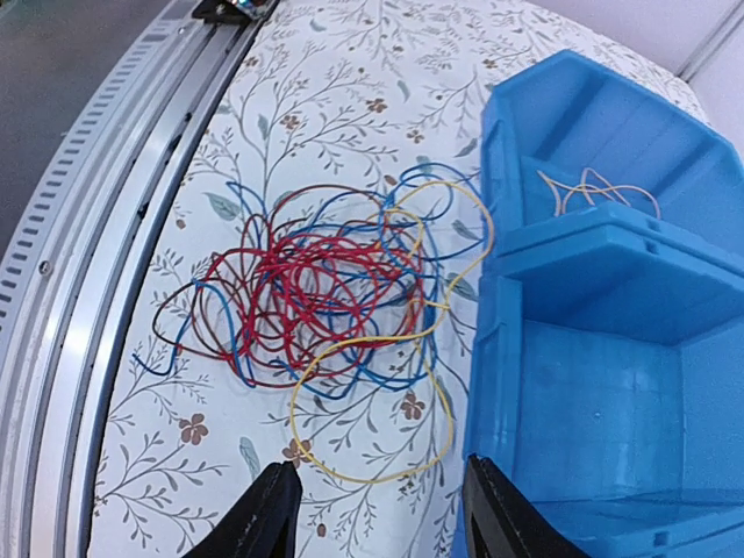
### Do you know how far the fingertips are from the blue plastic three-compartment bin at (608, 380)? Answer in cm.
24.1 centimeters, roughly.

